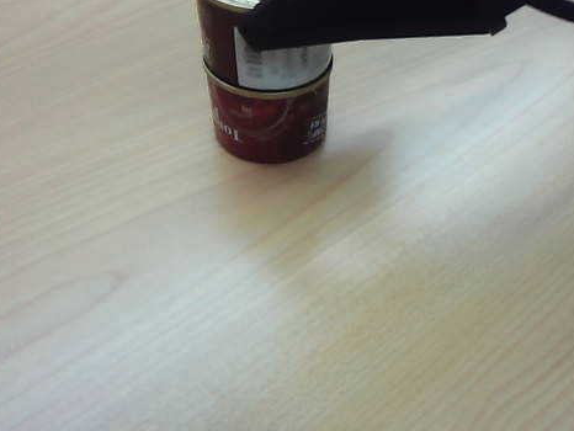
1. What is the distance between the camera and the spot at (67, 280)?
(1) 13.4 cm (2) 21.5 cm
2
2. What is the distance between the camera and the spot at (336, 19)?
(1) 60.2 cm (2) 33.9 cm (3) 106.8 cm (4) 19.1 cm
4
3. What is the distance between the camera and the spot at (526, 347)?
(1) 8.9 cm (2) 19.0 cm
2
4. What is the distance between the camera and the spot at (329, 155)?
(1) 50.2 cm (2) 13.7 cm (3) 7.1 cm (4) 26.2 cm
4
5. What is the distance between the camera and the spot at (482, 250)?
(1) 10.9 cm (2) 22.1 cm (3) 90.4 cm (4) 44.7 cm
2
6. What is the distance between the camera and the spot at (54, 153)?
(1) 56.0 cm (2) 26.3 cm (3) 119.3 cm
2
